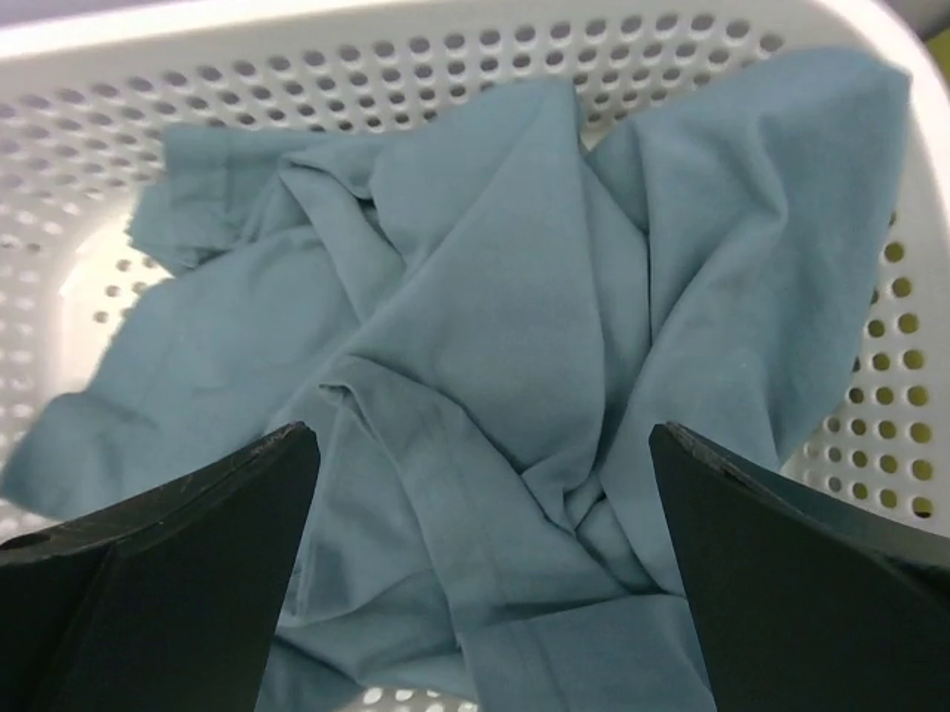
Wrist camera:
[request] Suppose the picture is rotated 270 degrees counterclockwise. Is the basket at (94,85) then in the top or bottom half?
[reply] Top.
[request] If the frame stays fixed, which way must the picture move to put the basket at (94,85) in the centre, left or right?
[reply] Right.
